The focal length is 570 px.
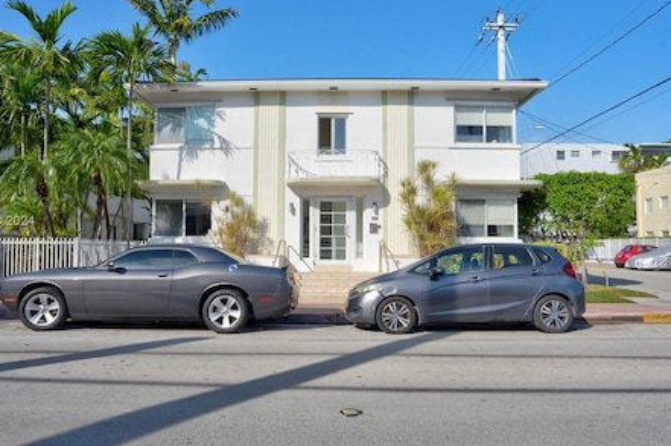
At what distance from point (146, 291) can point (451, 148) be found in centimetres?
1178

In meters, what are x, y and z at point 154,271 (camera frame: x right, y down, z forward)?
(-3.10, 0.83, 9.70)

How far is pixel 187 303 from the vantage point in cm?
964

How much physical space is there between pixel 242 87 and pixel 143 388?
13.9 meters

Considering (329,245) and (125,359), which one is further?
(329,245)

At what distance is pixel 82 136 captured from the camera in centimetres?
1681

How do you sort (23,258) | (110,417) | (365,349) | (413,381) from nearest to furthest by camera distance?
(110,417) < (413,381) < (365,349) < (23,258)

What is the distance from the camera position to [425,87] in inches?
718

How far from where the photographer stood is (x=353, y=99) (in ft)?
61.4

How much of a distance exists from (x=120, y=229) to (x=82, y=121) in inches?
179

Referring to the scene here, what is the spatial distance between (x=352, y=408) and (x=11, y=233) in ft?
64.4

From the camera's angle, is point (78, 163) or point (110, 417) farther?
point (78, 163)

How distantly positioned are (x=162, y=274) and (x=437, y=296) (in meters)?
4.72

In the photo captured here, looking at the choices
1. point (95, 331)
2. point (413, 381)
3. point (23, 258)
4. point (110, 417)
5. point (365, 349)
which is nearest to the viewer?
point (110, 417)

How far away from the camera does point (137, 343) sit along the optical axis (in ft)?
28.5

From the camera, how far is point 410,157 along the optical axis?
1838 centimetres

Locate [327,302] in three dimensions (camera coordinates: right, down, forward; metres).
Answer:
(-0.20, 2.04, 14.67)

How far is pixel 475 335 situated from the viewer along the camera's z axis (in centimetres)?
975

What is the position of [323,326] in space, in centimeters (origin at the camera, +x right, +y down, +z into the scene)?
(-24, 201, 1105)

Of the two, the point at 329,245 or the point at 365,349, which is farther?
the point at 329,245

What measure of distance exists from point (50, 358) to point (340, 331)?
4827 mm

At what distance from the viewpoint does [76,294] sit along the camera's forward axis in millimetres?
9633

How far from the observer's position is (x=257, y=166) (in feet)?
60.8
